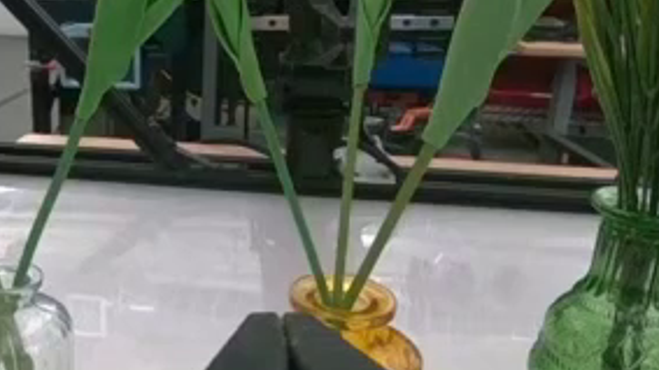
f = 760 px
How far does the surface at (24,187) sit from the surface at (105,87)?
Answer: 48.0 cm
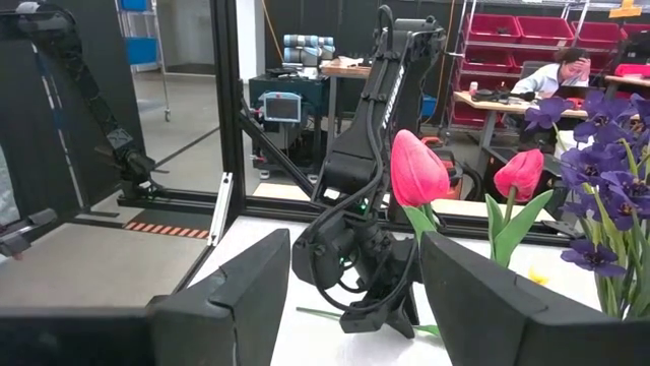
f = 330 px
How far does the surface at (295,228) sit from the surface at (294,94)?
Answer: 205.2 cm
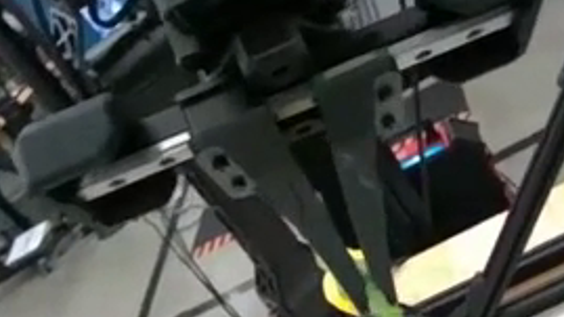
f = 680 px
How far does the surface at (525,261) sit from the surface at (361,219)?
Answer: 48.7 cm
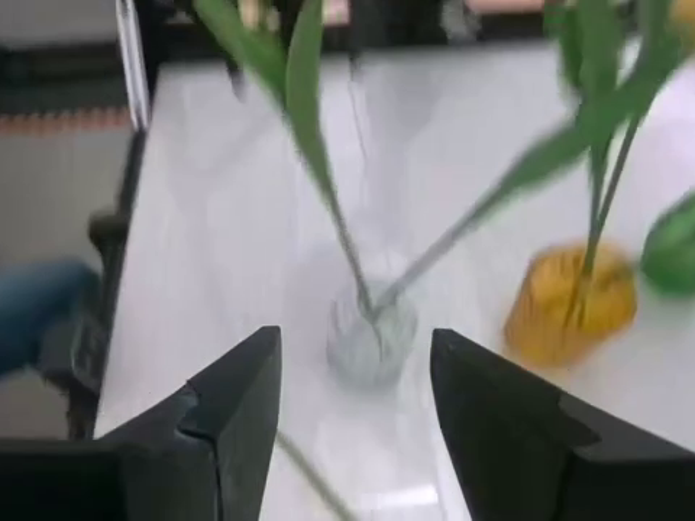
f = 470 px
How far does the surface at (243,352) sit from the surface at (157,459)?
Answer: 4.8 cm
